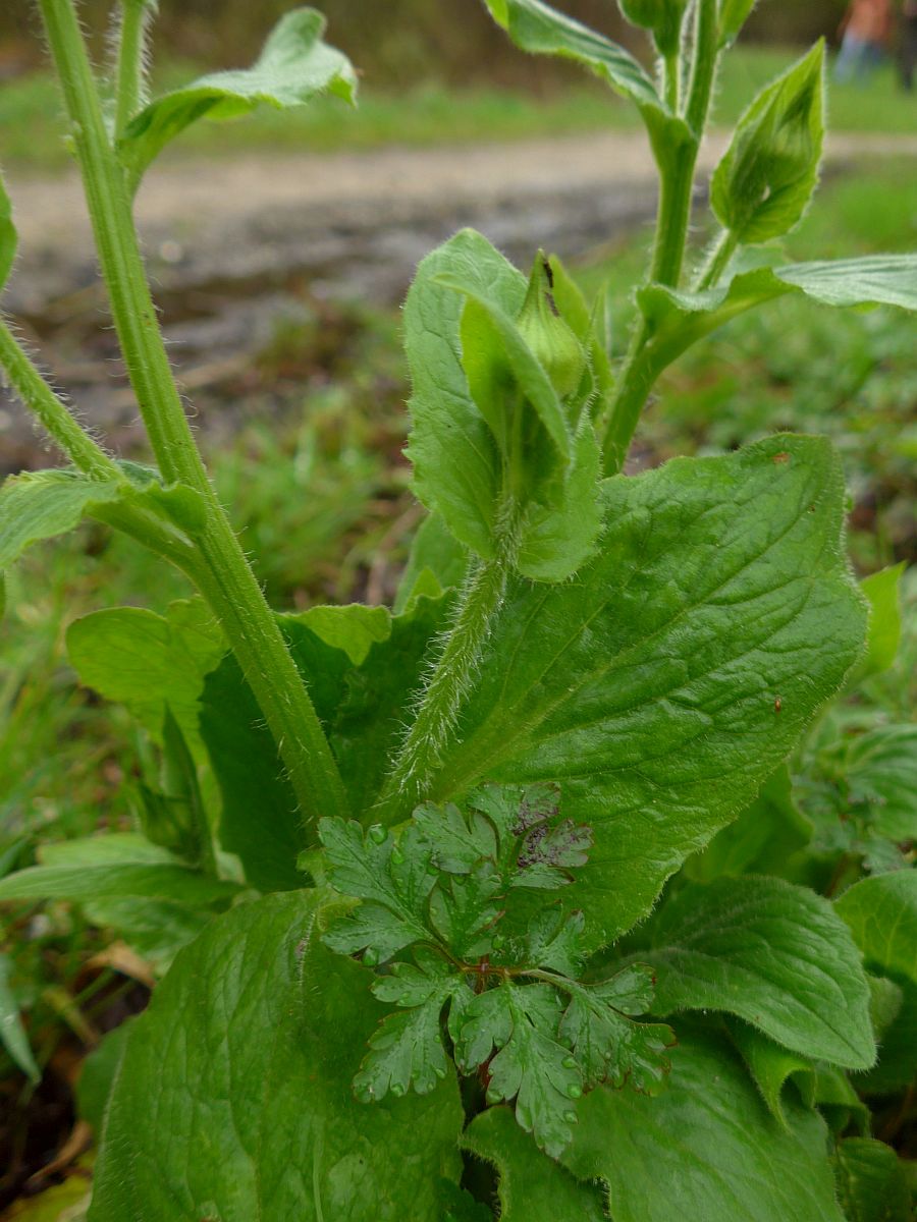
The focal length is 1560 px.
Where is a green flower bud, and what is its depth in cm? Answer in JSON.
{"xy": [774, 157], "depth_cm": 25.9}
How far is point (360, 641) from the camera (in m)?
0.28
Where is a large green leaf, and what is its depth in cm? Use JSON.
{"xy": [670, 664], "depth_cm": 25.2}
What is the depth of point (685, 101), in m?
0.28
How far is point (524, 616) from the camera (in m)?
0.26
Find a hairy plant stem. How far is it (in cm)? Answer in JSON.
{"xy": [450, 676], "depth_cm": 25.1}
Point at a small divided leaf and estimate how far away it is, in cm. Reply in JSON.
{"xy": [525, 1058], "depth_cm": 22.2}
